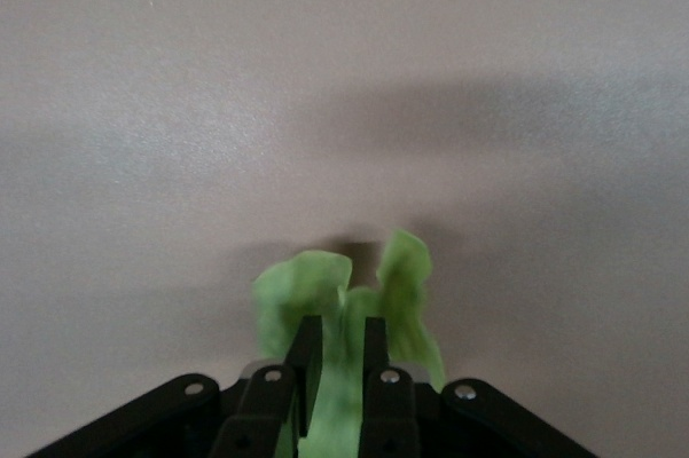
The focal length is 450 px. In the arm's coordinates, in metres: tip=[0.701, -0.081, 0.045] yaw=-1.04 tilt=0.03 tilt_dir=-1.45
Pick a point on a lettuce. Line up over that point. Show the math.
Lettuce: at (306, 285)
Where the gripper would land: (342, 352)
Gap right in the image ≈ -0.013 m
Gap up in the image ≈ 0.024 m
Image right, in the arm's axes = (cos(yaw), sin(yaw)) = (cos(-1.04), sin(-1.04)) = (0.506, -0.862)
Image up, in the arm's axes = (-sin(yaw), cos(yaw)) = (0.862, 0.506)
Move = gap right × image right + gap up × image up = -0.013 × (0.506, -0.862) + 0.024 × (0.862, 0.506) = (0.014, 0.023) m
Target = tip + move = (0.701, -0.081) + (0.014, 0.023) = (0.715, -0.058) m
Distance to move = √(0.014² + 0.023²) = 0.027 m
Lined up already (within 0.02 m)? 0.027 ≥ 0.02, so no
